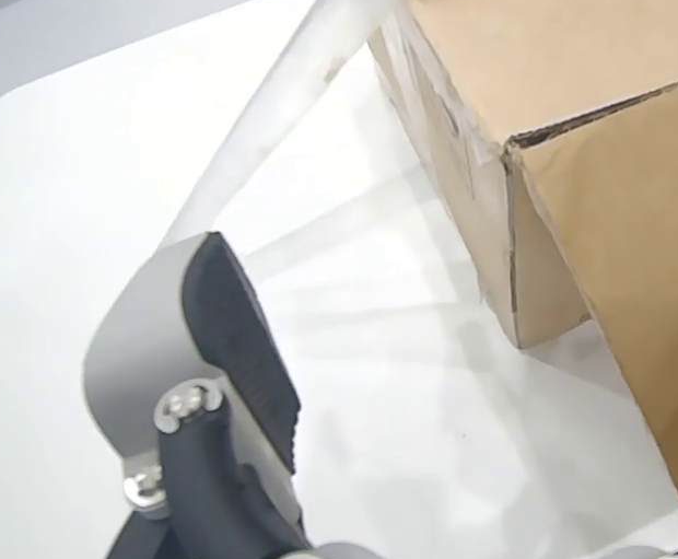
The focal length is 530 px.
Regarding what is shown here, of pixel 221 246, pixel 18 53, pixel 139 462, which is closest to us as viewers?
pixel 139 462

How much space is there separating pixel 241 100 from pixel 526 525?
34.5 centimetres

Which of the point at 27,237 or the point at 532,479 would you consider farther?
the point at 27,237

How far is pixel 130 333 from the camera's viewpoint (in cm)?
9.3

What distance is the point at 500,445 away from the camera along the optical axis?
0.248 m

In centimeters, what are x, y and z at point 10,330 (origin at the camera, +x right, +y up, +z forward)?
(-19.7, -3.1, 37.2)

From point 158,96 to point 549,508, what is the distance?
15.80 inches

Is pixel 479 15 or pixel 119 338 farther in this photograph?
pixel 479 15

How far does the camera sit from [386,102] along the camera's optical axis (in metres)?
0.371

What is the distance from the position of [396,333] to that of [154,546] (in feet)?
0.698

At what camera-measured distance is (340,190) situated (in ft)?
1.143

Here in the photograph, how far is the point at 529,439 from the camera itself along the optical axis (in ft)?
0.803

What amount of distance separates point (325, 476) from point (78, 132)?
13.02 inches

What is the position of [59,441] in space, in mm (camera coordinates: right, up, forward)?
(-148, -87, 326)

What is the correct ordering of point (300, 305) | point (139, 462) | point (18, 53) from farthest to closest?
point (18, 53) → point (300, 305) → point (139, 462)

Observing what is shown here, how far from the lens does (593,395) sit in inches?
9.54

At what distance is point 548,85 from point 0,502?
34.0cm

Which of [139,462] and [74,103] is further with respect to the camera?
[74,103]

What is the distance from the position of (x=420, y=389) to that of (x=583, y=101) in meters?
0.180

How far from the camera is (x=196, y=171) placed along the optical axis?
1.291 feet

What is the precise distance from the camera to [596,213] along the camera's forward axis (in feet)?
0.397

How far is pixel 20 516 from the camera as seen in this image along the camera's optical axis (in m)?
0.312

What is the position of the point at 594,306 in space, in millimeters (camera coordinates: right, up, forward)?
(62, -7, 119)
